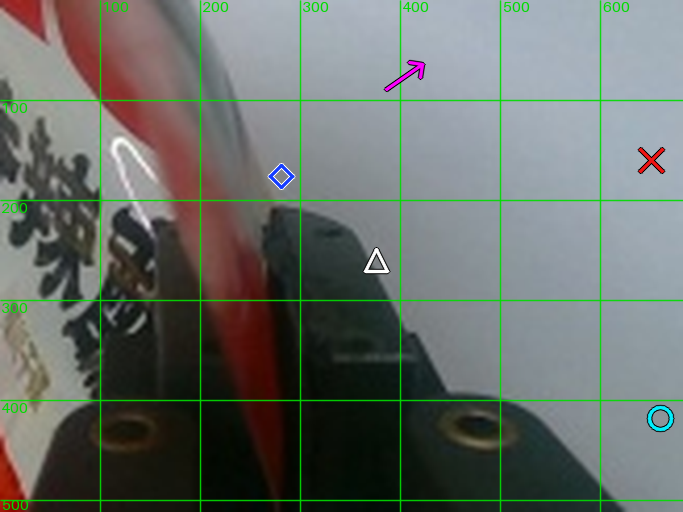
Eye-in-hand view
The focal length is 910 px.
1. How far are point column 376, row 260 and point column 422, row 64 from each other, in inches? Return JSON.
{"answer_in": 2.4}
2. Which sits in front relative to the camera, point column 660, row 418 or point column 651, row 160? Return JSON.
{"answer": "point column 660, row 418"}
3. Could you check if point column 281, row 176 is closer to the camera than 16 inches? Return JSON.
{"answer": true}
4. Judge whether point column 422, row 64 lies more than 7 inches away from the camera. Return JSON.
{"answer": true}
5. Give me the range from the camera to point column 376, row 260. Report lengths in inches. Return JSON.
{"answer_in": 8.3}
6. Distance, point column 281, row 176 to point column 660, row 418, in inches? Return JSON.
{"answer_in": 3.9}
